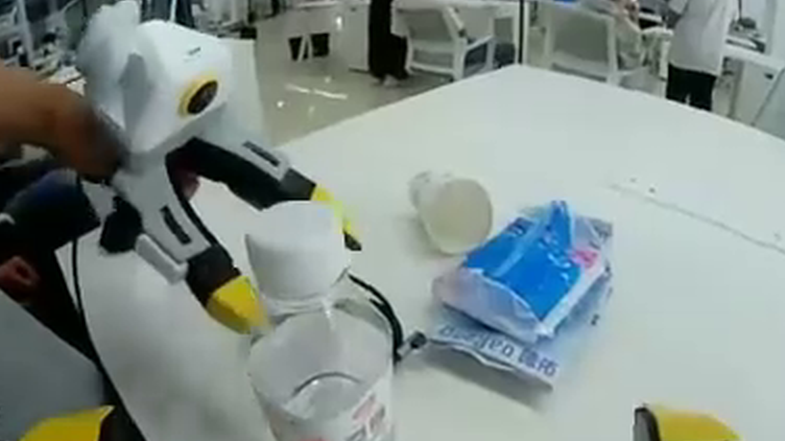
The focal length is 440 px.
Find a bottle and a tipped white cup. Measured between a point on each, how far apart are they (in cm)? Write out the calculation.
Bottle: pixel (320, 387), depth: about 15.6 cm
Tipped white cup: pixel (449, 210), depth: about 39.7 cm
Offset across the image: about 11.5 cm
Depth offset = 39.7 - 15.6 = 24.1 cm
Total distance = sqrt(offset across the image^2 + depth offset^2) = sqrt(11.5^2 + 24.1^2) = 26.7 cm
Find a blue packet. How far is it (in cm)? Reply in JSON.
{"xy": [535, 272], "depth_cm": 32.2}
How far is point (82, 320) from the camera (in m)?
0.346
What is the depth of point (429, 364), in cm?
30.4
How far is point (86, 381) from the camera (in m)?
0.272
